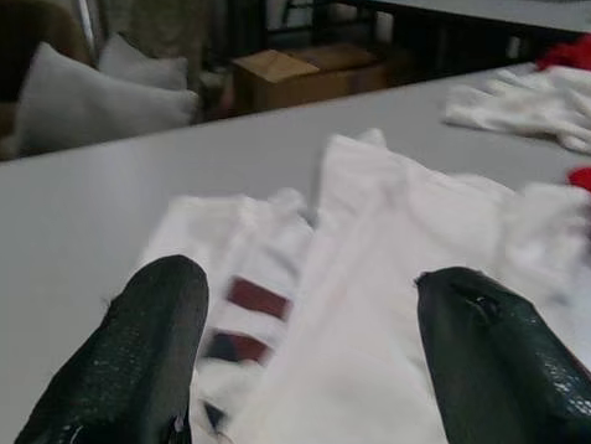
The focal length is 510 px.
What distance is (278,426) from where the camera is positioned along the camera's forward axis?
0.668ft

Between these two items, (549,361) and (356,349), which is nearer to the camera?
(549,361)

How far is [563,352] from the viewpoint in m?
0.068

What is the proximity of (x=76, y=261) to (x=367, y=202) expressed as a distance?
0.692 ft

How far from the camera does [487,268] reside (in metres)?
0.312

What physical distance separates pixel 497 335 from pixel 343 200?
0.312 metres

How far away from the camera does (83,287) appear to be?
0.308 m

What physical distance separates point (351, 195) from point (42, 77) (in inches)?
34.55

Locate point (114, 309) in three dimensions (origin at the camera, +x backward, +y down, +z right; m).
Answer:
(-0.076, 0.014, -0.028)

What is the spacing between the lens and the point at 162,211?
1.282 ft

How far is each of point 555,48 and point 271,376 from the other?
0.683 m

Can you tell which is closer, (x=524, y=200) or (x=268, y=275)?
(x=268, y=275)

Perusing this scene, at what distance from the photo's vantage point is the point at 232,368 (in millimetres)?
232

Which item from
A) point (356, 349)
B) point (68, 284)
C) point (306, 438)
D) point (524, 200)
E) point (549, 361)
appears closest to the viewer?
point (549, 361)

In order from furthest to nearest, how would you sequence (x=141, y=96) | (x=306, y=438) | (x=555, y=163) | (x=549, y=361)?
(x=141, y=96), (x=555, y=163), (x=306, y=438), (x=549, y=361)

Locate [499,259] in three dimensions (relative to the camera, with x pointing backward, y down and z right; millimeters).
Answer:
(-320, 24, 128)

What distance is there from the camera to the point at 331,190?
15.74 inches

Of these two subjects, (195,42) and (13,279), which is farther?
(195,42)

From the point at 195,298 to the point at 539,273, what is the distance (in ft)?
0.889

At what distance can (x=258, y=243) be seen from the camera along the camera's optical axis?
316 mm

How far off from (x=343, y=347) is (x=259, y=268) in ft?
0.244

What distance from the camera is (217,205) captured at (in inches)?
14.68

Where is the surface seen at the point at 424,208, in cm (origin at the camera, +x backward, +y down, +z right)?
(-37.1, -0.9, 9.3)
